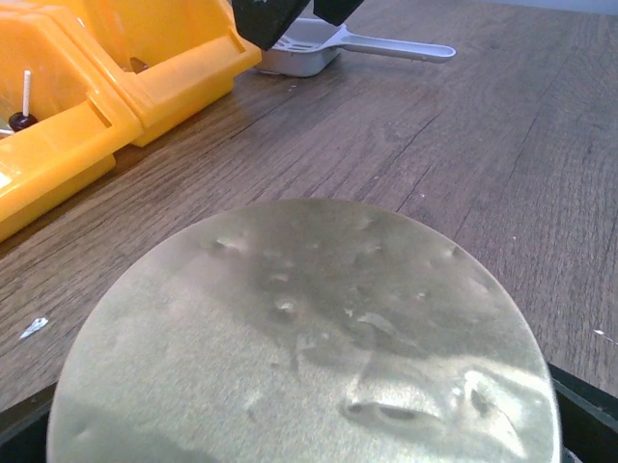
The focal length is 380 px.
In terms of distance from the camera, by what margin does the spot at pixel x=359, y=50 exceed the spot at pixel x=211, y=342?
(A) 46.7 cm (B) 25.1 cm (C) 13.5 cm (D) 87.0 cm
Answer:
(B)
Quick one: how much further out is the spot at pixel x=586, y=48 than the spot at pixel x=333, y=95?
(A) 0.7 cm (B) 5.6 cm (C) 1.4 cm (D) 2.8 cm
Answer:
(B)
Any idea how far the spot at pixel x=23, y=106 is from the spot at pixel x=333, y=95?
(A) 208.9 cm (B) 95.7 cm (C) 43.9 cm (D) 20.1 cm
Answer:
(D)
